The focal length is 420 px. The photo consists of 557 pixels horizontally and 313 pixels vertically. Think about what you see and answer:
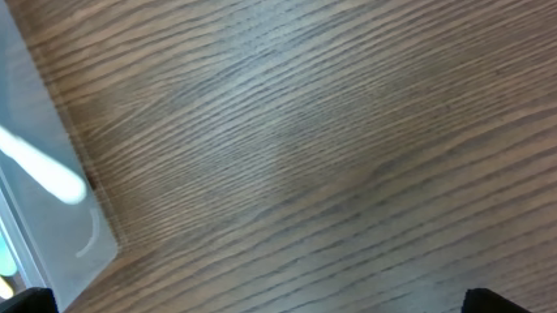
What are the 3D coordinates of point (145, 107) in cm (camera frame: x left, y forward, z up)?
(8.8, 27.5, 3.2)

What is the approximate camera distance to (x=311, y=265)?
0.280 metres

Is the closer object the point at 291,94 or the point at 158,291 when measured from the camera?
the point at 291,94

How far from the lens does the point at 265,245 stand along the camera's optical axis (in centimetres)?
28.1

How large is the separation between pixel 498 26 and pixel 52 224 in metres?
0.316

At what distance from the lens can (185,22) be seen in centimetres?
26.4

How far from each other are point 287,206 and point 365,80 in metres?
0.093

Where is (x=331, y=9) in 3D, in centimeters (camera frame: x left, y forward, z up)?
(-3.2, 25.6, 8.8)

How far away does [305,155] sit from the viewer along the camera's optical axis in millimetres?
270

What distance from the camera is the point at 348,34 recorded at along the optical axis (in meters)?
0.257

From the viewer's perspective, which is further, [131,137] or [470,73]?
[131,137]

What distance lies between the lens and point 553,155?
256 millimetres

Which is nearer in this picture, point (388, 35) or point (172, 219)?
point (388, 35)

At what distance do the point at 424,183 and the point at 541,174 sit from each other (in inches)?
2.63

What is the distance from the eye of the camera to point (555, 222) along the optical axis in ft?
0.859

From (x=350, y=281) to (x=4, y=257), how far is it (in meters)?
0.242

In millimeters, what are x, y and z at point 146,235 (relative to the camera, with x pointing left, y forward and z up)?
(91, 288, -55)

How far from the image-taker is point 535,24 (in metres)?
0.247

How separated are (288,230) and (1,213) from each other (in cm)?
19.8

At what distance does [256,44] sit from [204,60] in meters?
0.035

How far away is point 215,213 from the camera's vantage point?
281 mm
